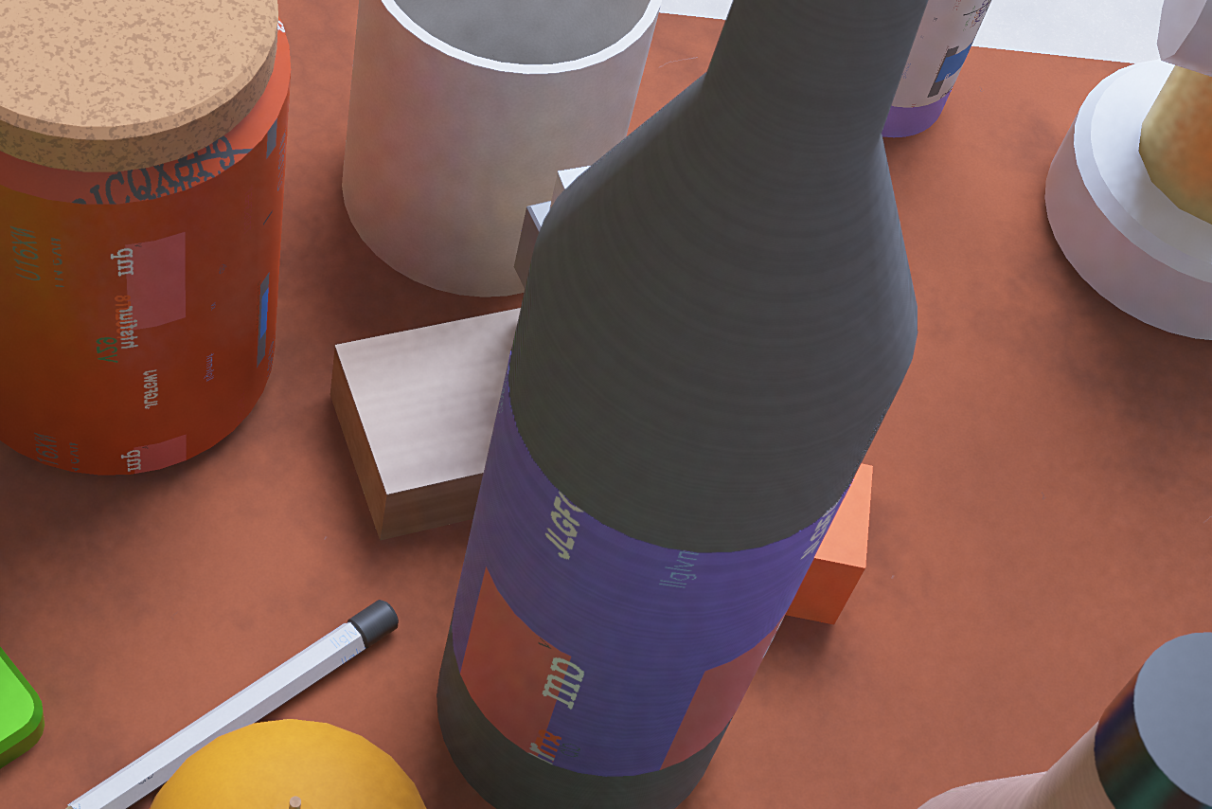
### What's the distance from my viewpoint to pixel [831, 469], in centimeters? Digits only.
40

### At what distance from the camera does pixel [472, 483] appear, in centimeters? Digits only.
56

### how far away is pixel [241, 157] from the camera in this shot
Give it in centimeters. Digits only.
48

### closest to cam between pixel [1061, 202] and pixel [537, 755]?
pixel [537, 755]

